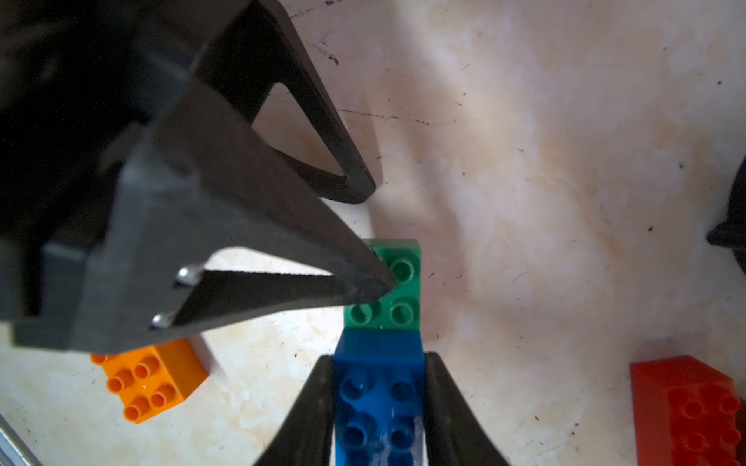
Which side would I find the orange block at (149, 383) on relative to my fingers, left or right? Left.
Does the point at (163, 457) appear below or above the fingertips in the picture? The point at (163, 457) appears below the fingertips in the picture.
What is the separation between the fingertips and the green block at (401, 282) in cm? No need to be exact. 3 centimetres.
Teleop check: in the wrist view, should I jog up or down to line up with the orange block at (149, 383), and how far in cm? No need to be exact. Down by 4 centimetres.
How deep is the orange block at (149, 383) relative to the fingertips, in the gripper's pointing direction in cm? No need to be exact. 3 centimetres.
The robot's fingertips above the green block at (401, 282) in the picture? No.
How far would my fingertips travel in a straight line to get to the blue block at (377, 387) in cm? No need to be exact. 1 centimetre.
